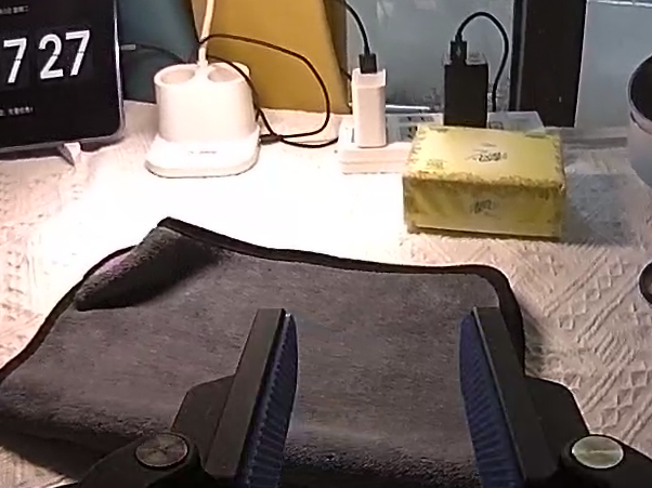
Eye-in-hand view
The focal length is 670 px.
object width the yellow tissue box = 12cm
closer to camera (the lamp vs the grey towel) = the grey towel
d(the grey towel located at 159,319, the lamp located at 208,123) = 25cm
